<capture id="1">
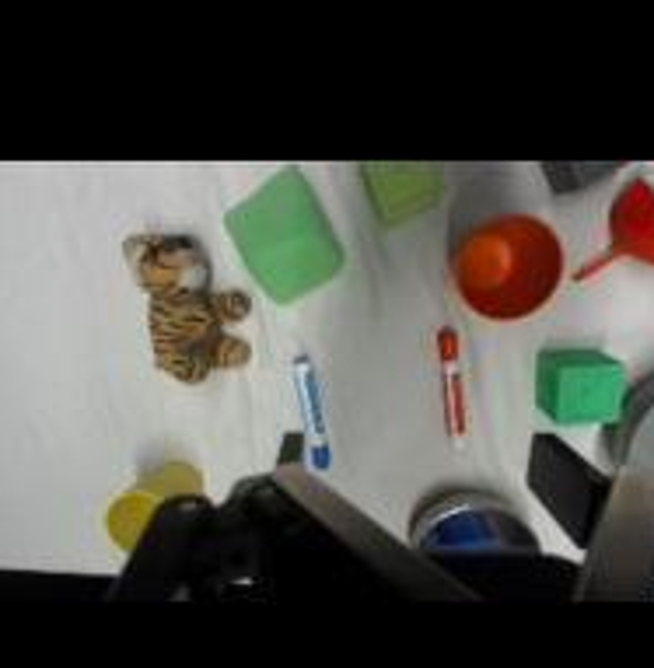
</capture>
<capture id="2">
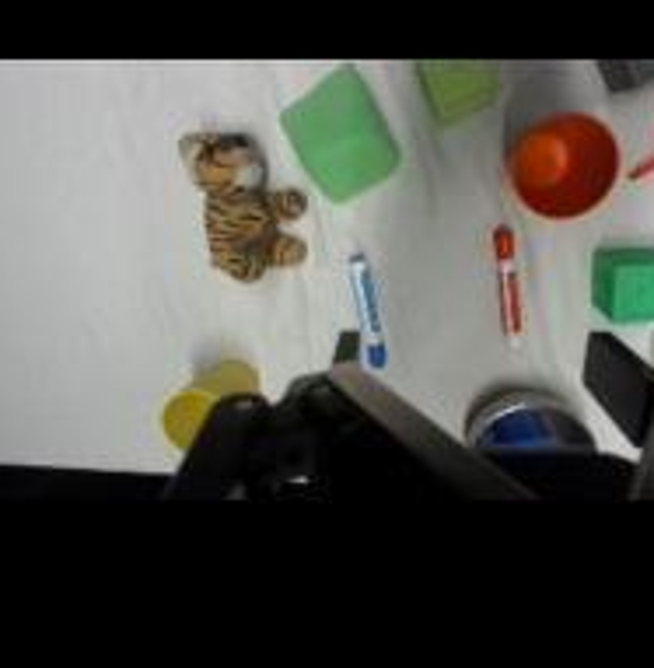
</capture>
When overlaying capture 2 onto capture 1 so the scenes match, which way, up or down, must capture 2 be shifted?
down
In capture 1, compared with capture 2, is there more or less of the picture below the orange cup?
less
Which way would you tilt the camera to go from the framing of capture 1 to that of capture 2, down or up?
down
